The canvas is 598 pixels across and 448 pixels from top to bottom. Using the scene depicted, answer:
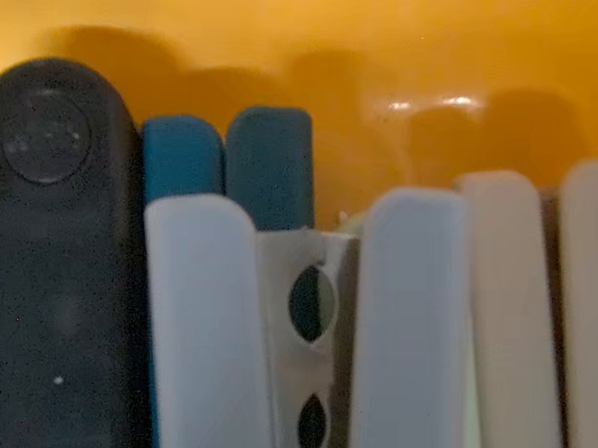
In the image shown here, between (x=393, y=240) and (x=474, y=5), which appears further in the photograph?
(x=474, y=5)

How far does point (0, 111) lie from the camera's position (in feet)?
0.356

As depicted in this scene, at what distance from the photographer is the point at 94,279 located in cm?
10.5

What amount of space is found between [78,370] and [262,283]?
0.138 feet

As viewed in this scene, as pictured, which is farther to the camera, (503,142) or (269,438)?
(503,142)

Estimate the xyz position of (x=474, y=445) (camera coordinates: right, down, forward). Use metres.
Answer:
(0.036, 0.042, 0.107)

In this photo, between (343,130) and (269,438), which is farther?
(343,130)

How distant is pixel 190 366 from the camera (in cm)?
8.0

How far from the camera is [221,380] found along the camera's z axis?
7.9cm

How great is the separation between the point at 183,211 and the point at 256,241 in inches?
0.48

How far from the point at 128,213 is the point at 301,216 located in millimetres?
34

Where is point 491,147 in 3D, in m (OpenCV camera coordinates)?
(0.046, -0.017, 0.133)

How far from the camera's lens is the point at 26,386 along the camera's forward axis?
3.98 inches

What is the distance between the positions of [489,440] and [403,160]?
0.205 feet

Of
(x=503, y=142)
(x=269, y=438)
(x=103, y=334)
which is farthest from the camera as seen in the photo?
(x=503, y=142)

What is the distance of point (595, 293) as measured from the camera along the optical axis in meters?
0.109

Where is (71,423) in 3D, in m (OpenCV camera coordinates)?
(-0.042, 0.035, 0.101)

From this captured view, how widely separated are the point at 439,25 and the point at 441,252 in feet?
0.174

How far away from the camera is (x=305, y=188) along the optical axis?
111 mm

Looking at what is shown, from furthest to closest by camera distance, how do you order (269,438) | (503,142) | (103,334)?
(503,142) → (103,334) → (269,438)

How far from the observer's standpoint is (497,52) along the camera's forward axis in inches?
4.66

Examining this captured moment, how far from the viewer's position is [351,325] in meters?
0.089

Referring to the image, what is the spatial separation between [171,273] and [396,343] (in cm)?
3.4
